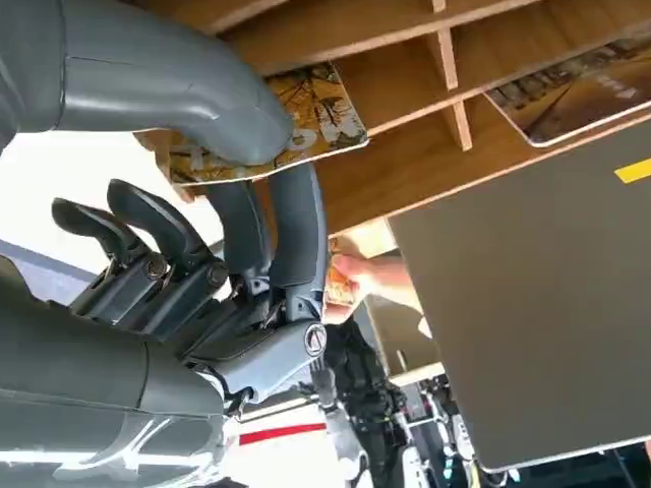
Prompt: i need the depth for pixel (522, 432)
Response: The distance between the lens and pixel (522, 432) is 23.0 centimetres.

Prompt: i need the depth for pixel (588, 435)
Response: The distance between the lens and pixel (588, 435) is 22.1 centimetres.

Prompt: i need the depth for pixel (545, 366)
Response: The distance between the lens and pixel (545, 366) is 24.4 centimetres.

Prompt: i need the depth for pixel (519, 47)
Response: The distance between the lens and pixel (519, 47) is 14.9 centimetres.

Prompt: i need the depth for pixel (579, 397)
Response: The distance between the lens and pixel (579, 397) is 23.1 centimetres.

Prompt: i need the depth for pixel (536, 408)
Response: The distance between the lens and pixel (536, 408) is 23.4 centimetres.

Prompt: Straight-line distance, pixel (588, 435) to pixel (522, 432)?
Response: Pixel (588, 435) and pixel (522, 432) sit about 2.8 centimetres from each other.

